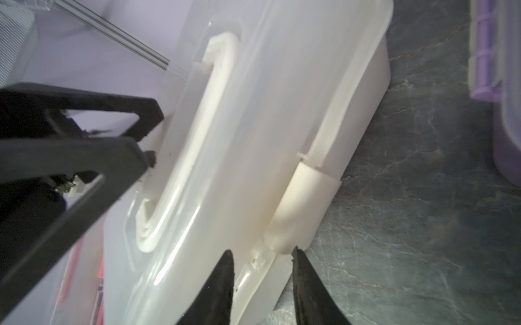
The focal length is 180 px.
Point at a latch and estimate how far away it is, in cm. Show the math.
Position in the image: (304, 202)
Opposite edges: (280, 253), (320, 172)
Size in pixels = sqrt((320 - 280)^2 + (253 - 172)^2) = 90 px
Real size ≈ 4.8 cm
Depth = focal length * real size / size in pixels = 180 * 4.8 / 90 = 9.6 cm
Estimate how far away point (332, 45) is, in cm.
8.8
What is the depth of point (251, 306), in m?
0.13
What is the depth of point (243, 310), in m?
0.12
